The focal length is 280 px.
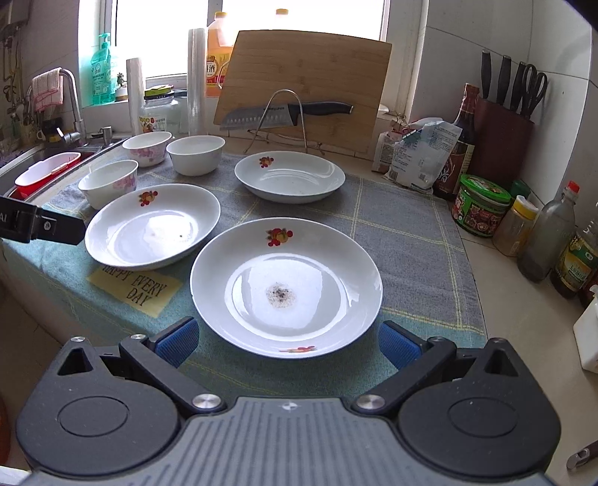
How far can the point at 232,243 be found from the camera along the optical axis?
30.2 cm

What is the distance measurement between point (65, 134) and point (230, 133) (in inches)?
22.08

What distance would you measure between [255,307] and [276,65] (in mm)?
516

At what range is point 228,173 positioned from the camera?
1.599ft

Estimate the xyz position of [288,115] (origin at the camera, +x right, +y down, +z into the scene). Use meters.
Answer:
(-0.001, -0.282, 0.511)

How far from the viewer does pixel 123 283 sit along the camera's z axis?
268 millimetres

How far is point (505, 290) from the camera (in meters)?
0.304

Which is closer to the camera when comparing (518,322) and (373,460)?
(373,460)

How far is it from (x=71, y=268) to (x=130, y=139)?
0.362 meters

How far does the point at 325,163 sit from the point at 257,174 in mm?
124

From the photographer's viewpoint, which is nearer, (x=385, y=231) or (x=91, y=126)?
(x=385, y=231)

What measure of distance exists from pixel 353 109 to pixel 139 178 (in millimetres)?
428

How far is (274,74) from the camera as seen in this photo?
1.654 feet

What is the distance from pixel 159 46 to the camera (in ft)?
2.238

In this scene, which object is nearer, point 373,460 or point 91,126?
point 373,460

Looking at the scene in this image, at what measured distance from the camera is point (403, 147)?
0.484 m

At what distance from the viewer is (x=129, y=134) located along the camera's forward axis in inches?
28.51

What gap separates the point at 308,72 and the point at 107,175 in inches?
17.23

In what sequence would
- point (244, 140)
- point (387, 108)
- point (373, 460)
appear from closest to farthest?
point (373, 460) → point (387, 108) → point (244, 140)

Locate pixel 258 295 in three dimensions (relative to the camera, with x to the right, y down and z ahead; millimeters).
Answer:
(-30, 40, 270)

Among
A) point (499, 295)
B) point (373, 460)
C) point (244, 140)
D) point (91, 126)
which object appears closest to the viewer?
point (373, 460)

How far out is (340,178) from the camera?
437mm

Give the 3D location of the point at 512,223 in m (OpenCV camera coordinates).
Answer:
(0.369, -0.053, 0.348)
